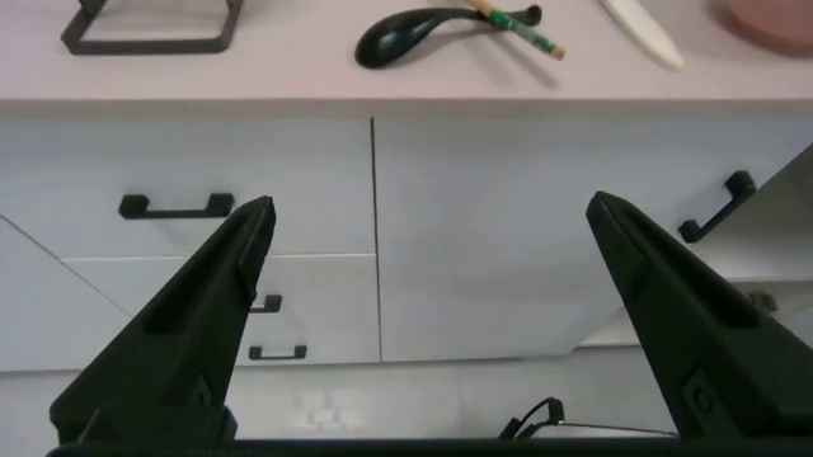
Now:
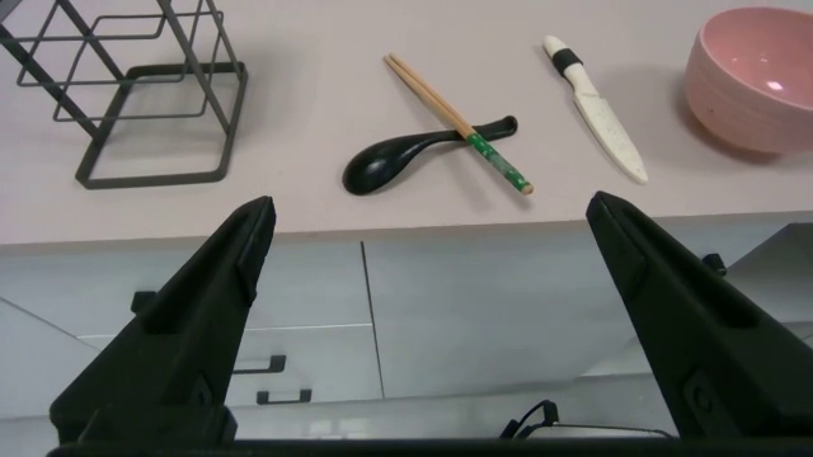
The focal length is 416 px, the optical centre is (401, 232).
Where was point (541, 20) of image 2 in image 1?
out of view
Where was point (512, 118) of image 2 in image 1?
[537, 8]
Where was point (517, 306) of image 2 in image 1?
[530, 235]
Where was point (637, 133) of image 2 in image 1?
[666, 31]
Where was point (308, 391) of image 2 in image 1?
[303, 348]
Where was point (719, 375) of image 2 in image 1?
on the gripper
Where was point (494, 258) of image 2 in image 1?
[513, 158]
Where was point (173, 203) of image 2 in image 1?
[169, 71]
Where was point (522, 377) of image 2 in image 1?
[526, 341]
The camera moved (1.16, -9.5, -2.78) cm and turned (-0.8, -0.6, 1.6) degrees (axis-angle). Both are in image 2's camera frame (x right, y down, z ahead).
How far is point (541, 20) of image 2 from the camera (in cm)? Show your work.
Same point in image 1: out of view, so can't triangulate
Estimated depth: about 49.4 cm
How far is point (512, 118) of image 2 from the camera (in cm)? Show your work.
Same point in image 1: (537, 8)
Lens distortion: small
Without the rotation = (537, 8) rotated by (0.8, 0.6, -1.6) degrees = (536, -4)
Disparity in y = -4 - 118 = -122 px
Pixels from centre = -4 - 232 = -236 px
Depth = (focal length * move down - pixels from centre * move ahead) / disparity = (416 * (-9.5) - (-236) * (-2.78)) / (-122) = (-3952 - 656.08) / (-122) = -4608.08 / (-122) = 37.8 cm
